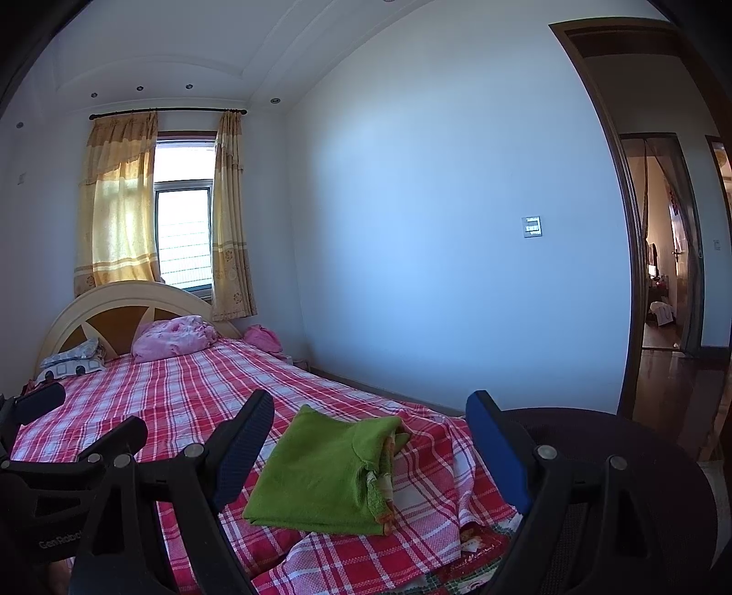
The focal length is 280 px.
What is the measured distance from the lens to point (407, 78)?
129.1 centimetres

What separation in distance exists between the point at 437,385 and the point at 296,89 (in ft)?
9.240

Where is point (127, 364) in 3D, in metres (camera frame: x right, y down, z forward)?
(-1.469, 0.293, 1.237)

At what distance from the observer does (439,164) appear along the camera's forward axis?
4.363 ft

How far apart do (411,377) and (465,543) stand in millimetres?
1526

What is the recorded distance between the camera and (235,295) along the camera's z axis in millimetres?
2038

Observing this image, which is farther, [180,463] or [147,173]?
[147,173]

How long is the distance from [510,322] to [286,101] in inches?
110.46

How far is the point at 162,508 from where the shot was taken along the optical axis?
0.285 m

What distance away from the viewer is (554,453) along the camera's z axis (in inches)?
2.66

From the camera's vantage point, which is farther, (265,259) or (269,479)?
(265,259)

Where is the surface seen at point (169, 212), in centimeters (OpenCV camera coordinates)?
(-165.2, -86.2, 180.4)

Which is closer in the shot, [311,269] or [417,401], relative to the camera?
[417,401]

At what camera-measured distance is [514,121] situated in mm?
964

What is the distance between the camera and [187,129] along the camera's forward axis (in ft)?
5.595

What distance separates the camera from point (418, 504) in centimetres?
32.5

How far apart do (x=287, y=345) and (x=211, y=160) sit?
1904 mm
